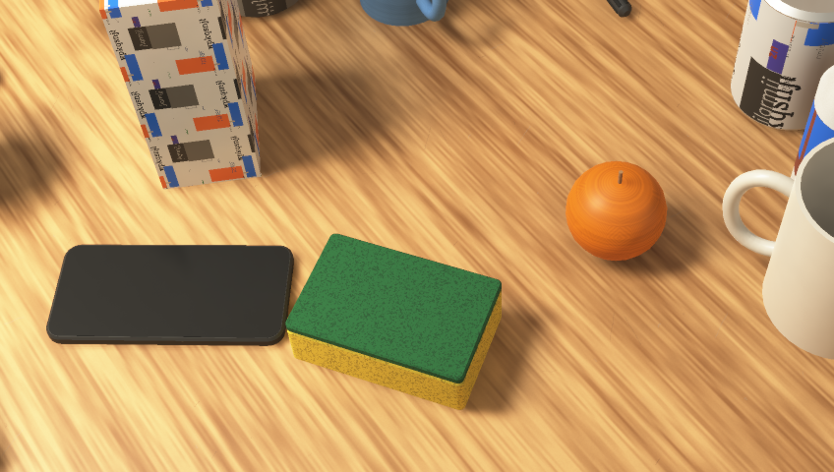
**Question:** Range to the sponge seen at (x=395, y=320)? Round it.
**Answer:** 73 cm

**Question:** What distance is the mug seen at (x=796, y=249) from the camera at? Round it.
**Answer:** 70 cm

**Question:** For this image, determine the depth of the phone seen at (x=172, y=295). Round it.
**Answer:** 79 cm

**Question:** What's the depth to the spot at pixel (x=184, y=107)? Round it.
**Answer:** 79 cm

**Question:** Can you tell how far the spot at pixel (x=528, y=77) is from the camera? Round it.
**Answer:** 90 cm

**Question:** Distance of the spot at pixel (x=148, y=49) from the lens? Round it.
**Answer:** 74 cm

